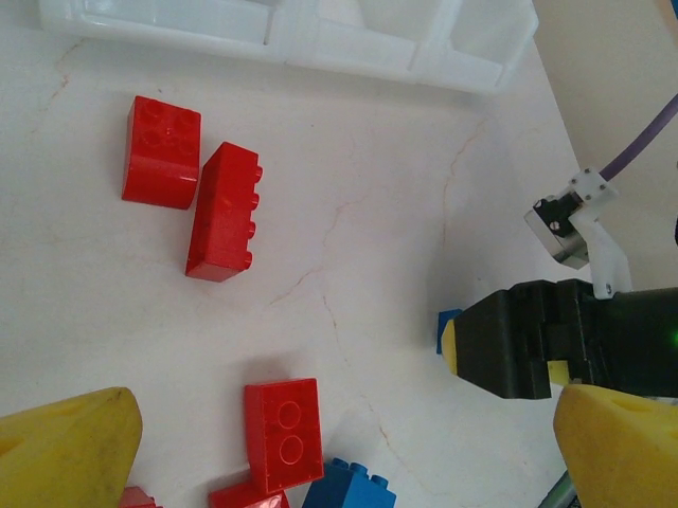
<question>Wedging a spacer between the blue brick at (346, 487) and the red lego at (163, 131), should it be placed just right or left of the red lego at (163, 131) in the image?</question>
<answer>right</answer>
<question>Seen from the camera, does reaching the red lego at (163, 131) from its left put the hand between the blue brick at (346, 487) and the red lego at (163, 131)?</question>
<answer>no</answer>
